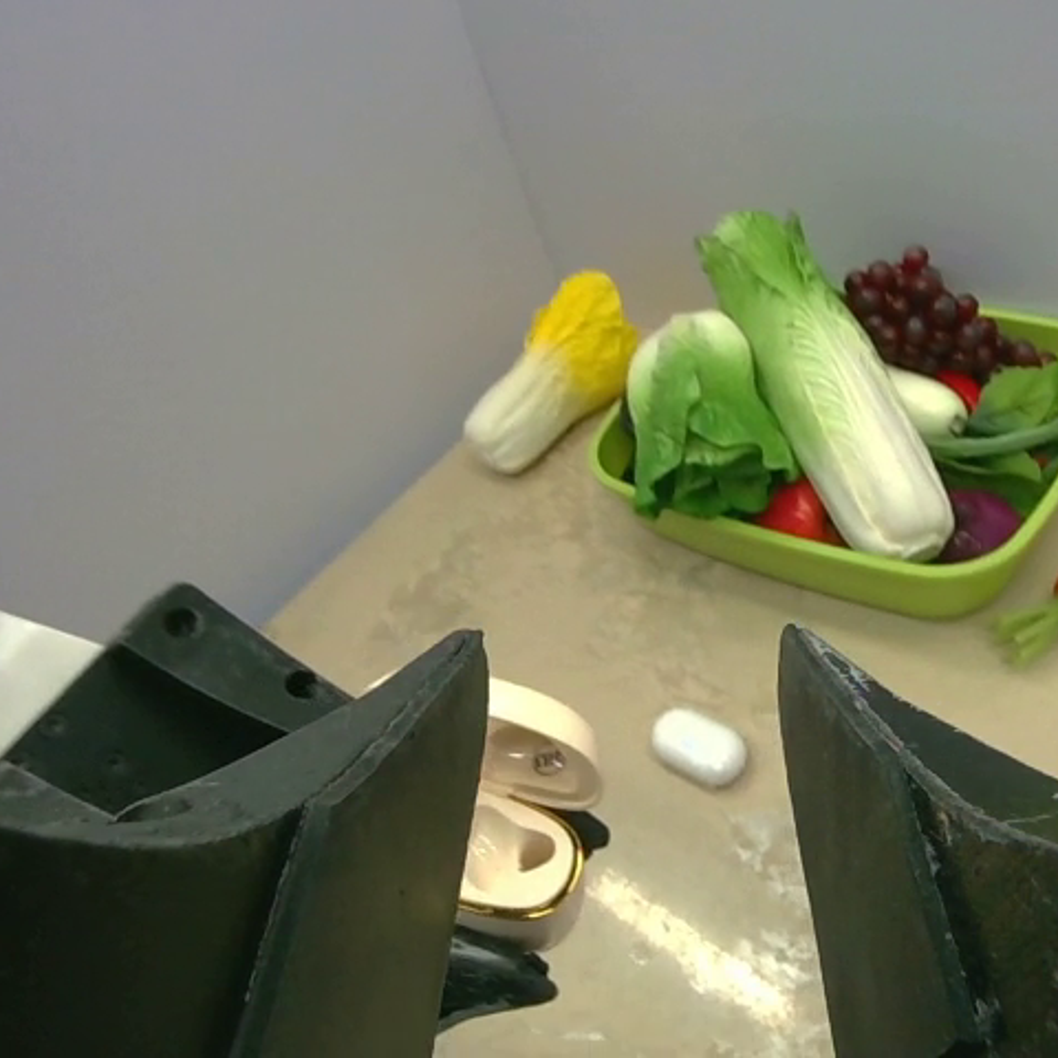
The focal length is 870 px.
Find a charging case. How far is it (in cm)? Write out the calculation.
Location: (523, 871)
Edges: (516, 942), (550, 700)
Apparent size = √((550 − 516)² + (942 − 700)²) = 244 px
Actual size ≈ 4.6 cm
Depth = focal length × actual size ÷ apparent size = 870 × 4.6 ÷ 244 = 16.4 cm
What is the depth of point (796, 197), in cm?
72.6
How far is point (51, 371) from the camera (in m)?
0.638
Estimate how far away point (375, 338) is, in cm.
84.0
